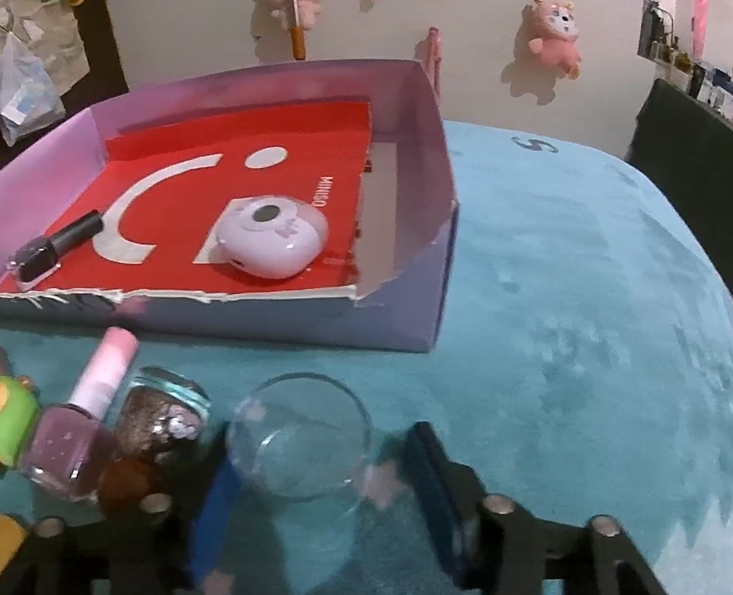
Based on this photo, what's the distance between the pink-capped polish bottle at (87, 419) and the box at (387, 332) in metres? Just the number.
0.116
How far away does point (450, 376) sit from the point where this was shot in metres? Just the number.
0.141
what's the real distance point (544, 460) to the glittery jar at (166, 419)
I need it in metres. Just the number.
0.128
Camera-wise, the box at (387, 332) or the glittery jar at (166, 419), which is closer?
glittery jar
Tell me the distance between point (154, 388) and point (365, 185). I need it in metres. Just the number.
0.179
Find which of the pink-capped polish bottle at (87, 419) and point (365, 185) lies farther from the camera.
point (365, 185)
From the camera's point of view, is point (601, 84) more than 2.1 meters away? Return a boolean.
False
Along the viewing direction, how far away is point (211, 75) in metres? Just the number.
0.260
